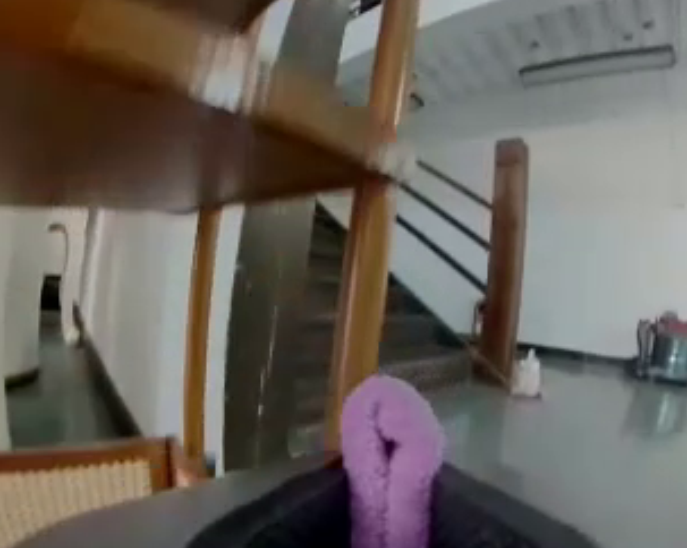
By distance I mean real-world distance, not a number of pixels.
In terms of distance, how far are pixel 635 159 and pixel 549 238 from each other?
883 mm

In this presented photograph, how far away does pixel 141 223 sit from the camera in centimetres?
65.6

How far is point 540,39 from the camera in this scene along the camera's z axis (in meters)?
1.972

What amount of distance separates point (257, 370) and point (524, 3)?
2.319m

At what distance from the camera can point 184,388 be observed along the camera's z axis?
1.071 feet

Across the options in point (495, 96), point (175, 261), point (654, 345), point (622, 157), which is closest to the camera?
point (175, 261)

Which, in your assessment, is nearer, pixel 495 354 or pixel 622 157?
pixel 495 354

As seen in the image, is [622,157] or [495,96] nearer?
[622,157]

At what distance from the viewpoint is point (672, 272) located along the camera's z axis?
5.516ft

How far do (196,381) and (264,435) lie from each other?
0.288 metres

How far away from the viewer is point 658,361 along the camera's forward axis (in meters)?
1.509

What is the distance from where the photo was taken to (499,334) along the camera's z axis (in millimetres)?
1415

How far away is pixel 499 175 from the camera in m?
1.475

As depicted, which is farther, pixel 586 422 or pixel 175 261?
pixel 586 422

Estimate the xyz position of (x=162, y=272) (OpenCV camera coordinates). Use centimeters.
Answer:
(-27.2, -0.3, 48.9)

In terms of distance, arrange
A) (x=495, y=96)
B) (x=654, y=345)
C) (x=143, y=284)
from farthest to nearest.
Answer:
(x=495, y=96), (x=654, y=345), (x=143, y=284)

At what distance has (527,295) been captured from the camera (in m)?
2.377

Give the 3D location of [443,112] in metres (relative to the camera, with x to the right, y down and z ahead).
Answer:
(0.941, -1.589, 3.057)

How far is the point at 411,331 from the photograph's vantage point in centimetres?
148.5

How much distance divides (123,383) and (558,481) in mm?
948

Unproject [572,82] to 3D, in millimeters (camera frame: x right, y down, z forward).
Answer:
(1823, -1598, 2222)

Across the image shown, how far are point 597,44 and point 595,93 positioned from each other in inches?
16.21

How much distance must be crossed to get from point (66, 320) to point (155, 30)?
1.699 m
